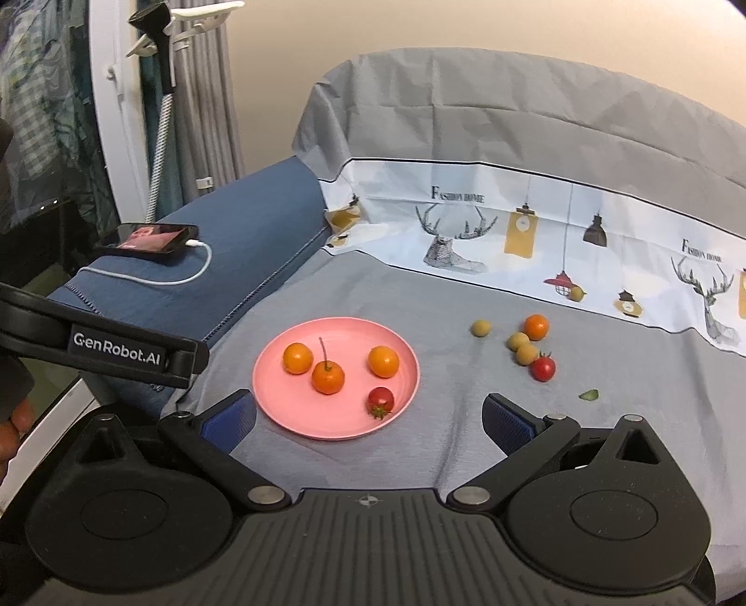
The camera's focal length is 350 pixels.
Horizontal direction for moving the phone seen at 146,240 to the red tomato seen at 379,398? (left/right)
=> right
What horizontal direction, left or right, takes the phone to the pink plate seen at 286,396 in this picture?
=> right
Is the pink plate seen at 286,396 too wide for a 28 cm grip? Write 1 for yes and 0 for no.
=> 0
When the phone is moved to the red tomato seen at 379,398, is the motion up or down in the image?
=> down
From what you can see on screen, is the phone up or down from the pink plate seen at 286,396?
=> up
